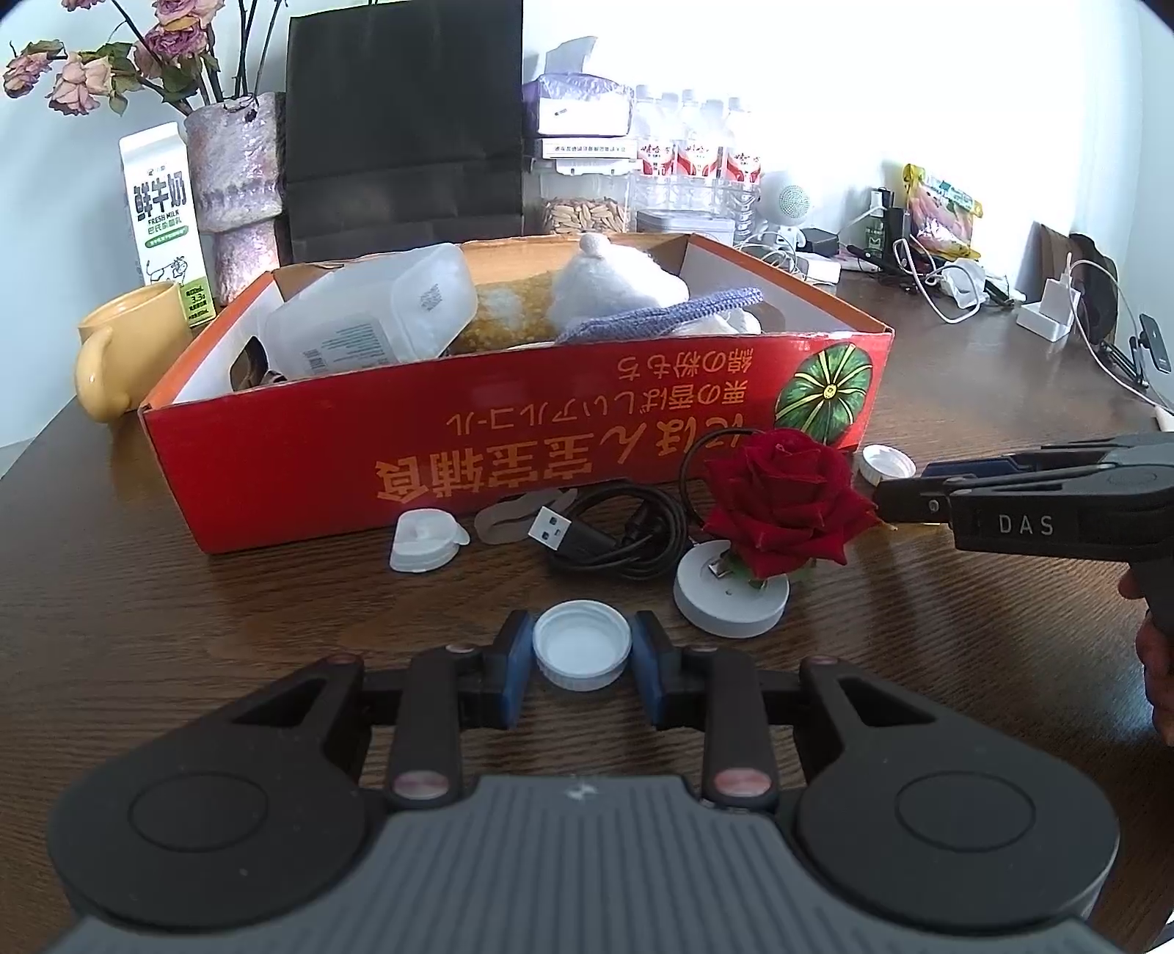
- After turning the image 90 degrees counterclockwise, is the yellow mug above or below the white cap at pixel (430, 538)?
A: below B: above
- A
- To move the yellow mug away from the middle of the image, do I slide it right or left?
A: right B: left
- B
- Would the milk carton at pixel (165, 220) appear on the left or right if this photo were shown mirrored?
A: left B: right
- B
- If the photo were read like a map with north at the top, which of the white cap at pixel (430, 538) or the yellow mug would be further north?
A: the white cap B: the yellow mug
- B
